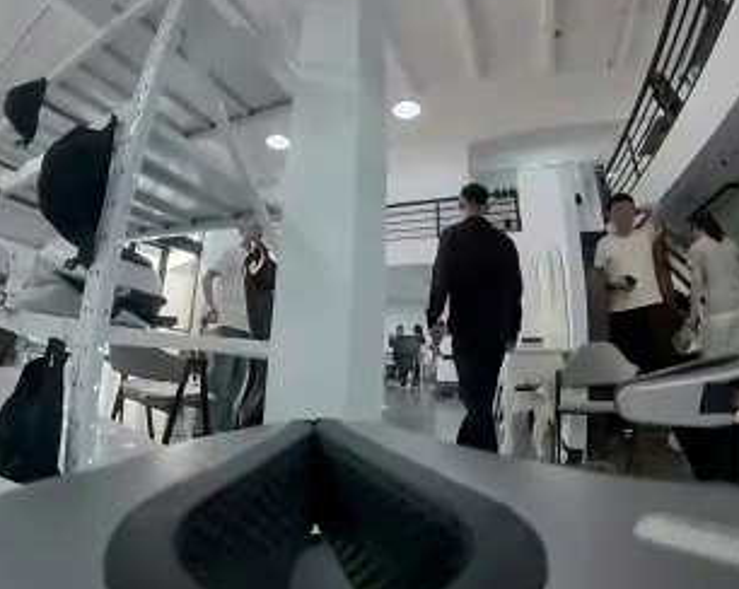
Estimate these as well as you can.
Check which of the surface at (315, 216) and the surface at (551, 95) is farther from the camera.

surface at (551, 95)

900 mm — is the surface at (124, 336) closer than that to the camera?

yes

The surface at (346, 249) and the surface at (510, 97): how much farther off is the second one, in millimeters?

5357

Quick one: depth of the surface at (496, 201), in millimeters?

6631

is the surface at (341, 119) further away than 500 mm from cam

yes

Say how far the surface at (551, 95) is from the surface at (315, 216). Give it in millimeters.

7115

